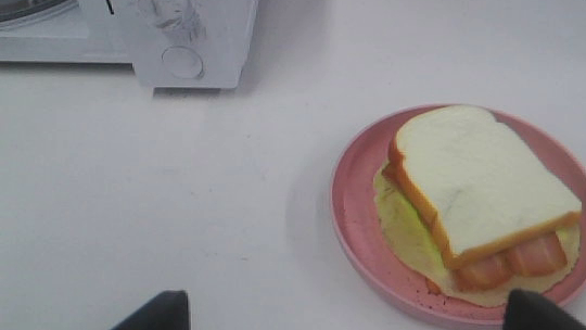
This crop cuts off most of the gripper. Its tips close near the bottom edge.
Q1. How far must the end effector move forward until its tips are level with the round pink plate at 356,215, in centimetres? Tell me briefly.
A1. That'd be 29.8cm.

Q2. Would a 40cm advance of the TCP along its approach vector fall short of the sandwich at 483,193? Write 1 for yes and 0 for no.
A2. 0

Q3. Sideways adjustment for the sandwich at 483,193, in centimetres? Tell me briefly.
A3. 10.3cm right, roughly.

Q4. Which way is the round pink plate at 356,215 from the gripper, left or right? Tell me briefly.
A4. I'm going with right.

